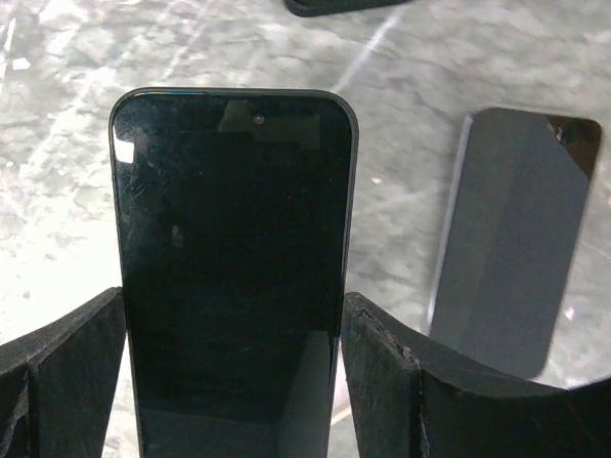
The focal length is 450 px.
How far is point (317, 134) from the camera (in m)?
0.12
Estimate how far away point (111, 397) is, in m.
0.13
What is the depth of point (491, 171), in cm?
23.1
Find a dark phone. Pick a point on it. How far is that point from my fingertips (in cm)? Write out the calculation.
Where the fingertips would meet: at (236, 299), depth ≈ 14.9 cm
Dark phone: at (234, 158), depth ≈ 12.7 cm
Ahead = object depth − fingertip depth = 12.7 − 14.9 = -2.2 cm
Right of the fingertips ≈ 0.0 cm
Down from the fingertips ≈ -4.3 cm
Distance = √(ahead² + right² + down²) = √((-2.2)² + 0.0² + (-4.3)²) = 4.8 cm
